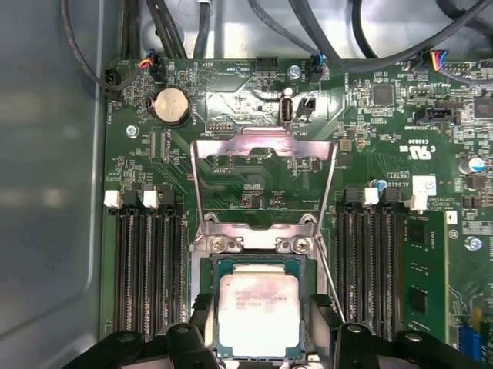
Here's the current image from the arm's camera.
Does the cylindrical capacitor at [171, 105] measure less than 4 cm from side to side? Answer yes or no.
yes
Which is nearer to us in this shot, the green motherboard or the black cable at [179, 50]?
green motherboard
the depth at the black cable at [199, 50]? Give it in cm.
19.4
